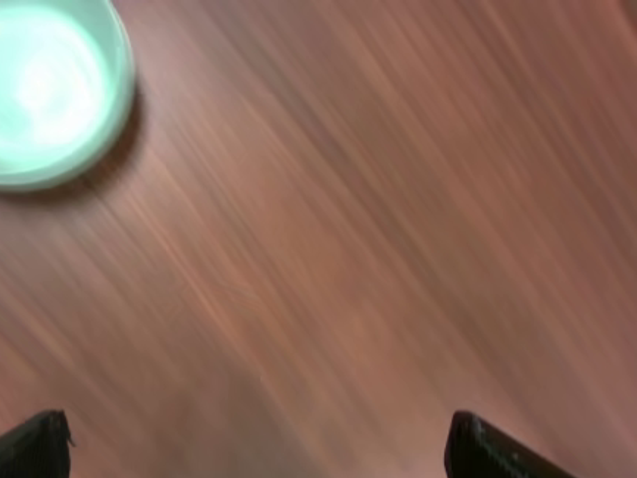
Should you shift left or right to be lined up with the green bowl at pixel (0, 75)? Going by the photo, left.
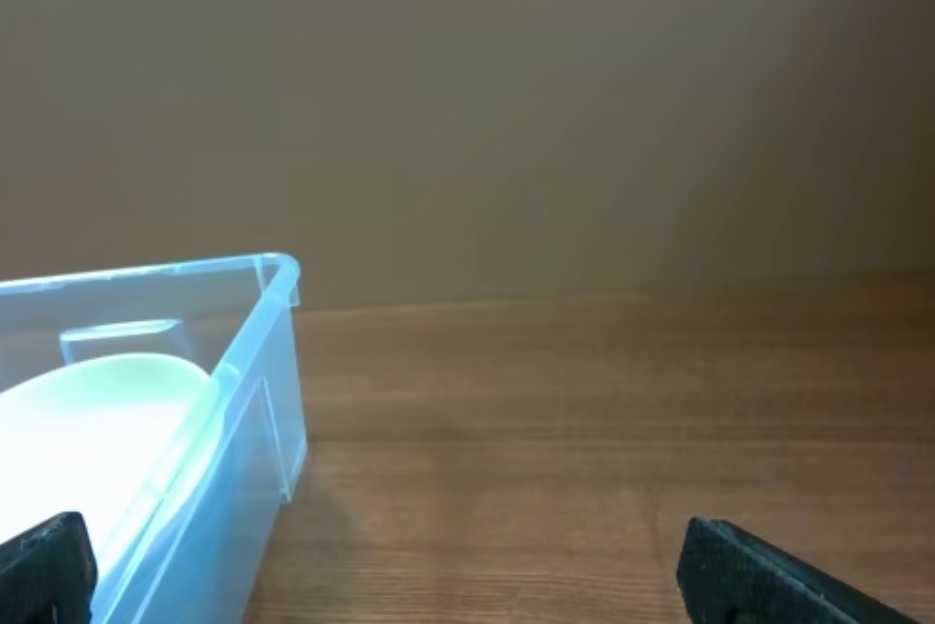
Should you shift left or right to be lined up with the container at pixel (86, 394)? Going by the photo, left.
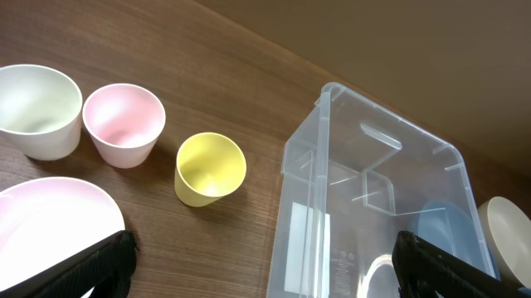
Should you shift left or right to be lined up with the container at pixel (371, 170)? Going by the photo, right.
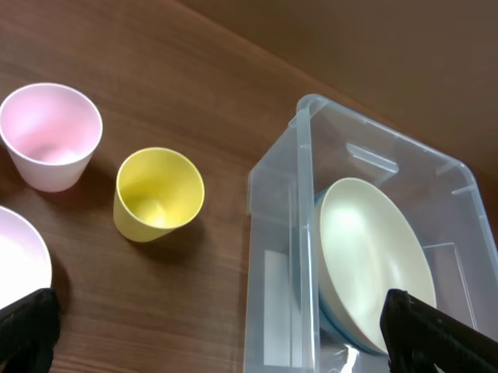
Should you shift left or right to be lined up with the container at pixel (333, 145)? Going by the photo, right.
